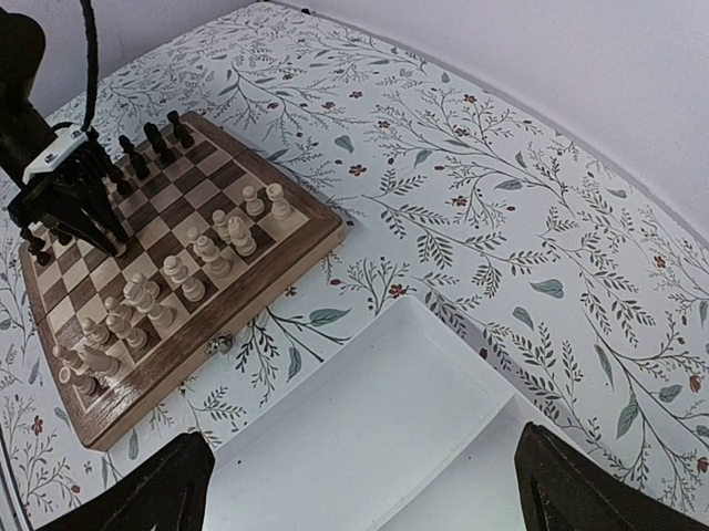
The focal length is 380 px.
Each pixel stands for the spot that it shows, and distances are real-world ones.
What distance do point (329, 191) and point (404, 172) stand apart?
0.08 metres

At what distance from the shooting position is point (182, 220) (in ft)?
1.06

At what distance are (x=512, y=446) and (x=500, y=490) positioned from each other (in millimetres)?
33

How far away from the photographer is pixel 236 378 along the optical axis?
0.27 meters

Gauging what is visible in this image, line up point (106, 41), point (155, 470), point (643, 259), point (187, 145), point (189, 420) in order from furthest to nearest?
point (106, 41)
point (187, 145)
point (643, 259)
point (189, 420)
point (155, 470)

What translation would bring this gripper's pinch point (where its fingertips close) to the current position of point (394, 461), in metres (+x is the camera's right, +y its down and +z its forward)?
(0.025, 0.082, 0.137)

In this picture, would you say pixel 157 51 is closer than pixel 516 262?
No

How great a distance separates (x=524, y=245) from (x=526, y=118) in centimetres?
19.9

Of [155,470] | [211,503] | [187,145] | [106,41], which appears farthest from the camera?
[106,41]

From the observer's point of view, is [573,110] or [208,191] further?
[573,110]

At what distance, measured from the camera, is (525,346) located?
0.877 ft

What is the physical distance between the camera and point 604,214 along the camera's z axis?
1.080 ft

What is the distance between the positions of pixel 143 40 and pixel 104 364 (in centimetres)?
76.0

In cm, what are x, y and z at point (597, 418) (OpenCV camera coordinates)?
(18.3, 11.9, 23.0)

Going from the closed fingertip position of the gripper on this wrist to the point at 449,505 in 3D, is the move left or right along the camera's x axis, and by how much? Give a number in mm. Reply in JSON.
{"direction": "right", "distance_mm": 61}

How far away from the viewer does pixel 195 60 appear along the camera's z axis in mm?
563

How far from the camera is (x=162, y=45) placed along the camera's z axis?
2.082 feet

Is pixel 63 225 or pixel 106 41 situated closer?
pixel 63 225

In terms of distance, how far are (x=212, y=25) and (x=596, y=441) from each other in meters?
0.91

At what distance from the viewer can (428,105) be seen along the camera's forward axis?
432 millimetres

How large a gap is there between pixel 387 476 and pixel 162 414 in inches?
7.00

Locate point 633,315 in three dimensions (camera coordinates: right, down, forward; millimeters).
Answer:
(245, 47, 270)

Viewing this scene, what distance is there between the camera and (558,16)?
1.072 feet

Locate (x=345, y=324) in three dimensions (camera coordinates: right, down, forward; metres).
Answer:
(-0.009, 0.048, 0.290)

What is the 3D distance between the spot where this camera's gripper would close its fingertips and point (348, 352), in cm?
16.1

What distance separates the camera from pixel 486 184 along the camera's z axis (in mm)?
357

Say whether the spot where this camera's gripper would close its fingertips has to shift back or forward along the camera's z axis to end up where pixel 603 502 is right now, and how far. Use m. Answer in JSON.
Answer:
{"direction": "back", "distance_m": 0.040}
